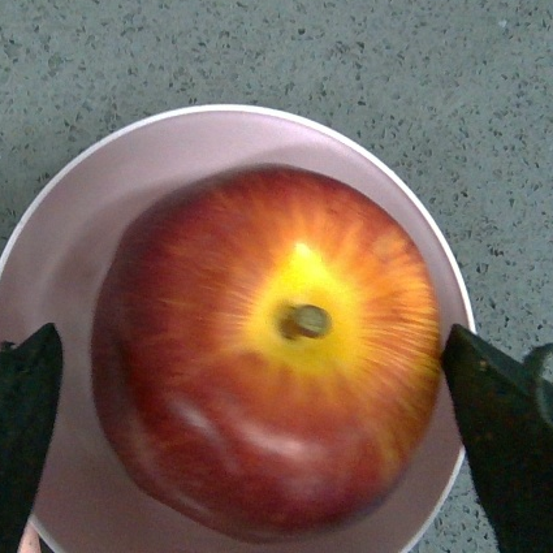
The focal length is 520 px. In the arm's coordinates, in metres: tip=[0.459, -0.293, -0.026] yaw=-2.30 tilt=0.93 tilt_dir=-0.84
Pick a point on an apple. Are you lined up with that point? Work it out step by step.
Apple: at (272, 345)
Spot straight below the gripper: (252, 342)
Offset right in the picture ~ 0.001 m
Offset up in the picture ~ -0.003 m
Picture right, in the arm's axes = (cos(yaw), sin(yaw)) = (cos(-2.30), sin(-2.30)) = (-0.666, -0.746)
Picture up, in the arm's axes = (-sin(yaw), cos(yaw)) = (0.746, -0.666)
Move = offset right * picture right + offset up * picture up = 0.001 * (-0.666, -0.746) + (-0.003) * (0.746, -0.666) = (-0.003, 0.001) m
New position = tip + move = (0.459, -0.293) + (-0.003, 0.001) = (0.456, -0.292) m
Length of the move = sqrt((-0.003)**2 + 0.001**2) = 0.003 m
Lined up (within 0.02 m)? 0.003 < 0.02, so yes
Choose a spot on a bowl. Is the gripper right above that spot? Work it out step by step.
Bowl: at (72, 267)
Spot straight below the gripper: (252, 342)
Offset right in the picture ~ -0.038 m
Offset up in the picture ~ 0.023 m
Picture right, in the arm's axes = (cos(yaw), sin(yaw)) = (cos(-2.30), sin(-2.30)) = (-0.666, -0.746)
Picture up, in the arm's axes = (-sin(yaw), cos(yaw)) = (0.746, -0.666)
Move = offset right * picture right + offset up * picture up = -0.038 * (-0.666, -0.746) + 0.023 * (0.746, -0.666) = (0.042, 0.013) m
New position = tip + move = (0.459, -0.293) + (0.042, 0.013) = (0.501, -0.280) m
Length of the move = sqrt(0.042**2 + 0.013**2) = 0.044 m
Lined up (within 0.02 m)? 0.044 >= 0.02, so no
